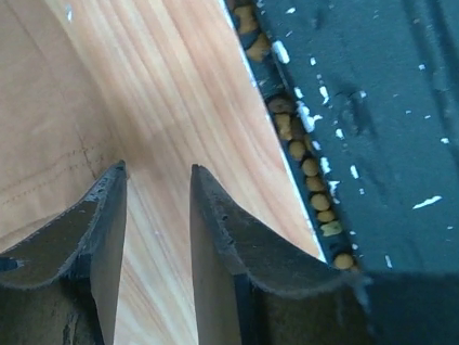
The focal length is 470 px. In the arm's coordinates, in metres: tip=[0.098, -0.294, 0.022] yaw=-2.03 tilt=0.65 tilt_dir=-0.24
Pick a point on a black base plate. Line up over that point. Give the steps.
Black base plate: pixel (400, 71)
Spot straight below the gripper: (163, 160)
Offset right in the image ≈ 0.073 m
Offset up in the image ≈ 0.034 m
Image right, in the arm's axes = (cos(yaw), sin(yaw)) = (cos(-2.03), sin(-2.03)) = (-0.443, -0.896)
Image up, in the arm's axes = (-sin(yaw), cos(yaw)) = (0.896, -0.443)
Move = offset right · image right + offset up · image up = 0.073 · (-0.443, -0.896) + 0.034 · (0.896, -0.443) = (-0.002, -0.080) m
Target = tip + move = (0.098, -0.294) + (-0.002, -0.080) = (0.096, -0.374) m
Distance to move = √((-0.002)² + (-0.080)²) = 0.080 m
Lined up to begin with (within 0.02 m)? 0.080 ≥ 0.02, so no
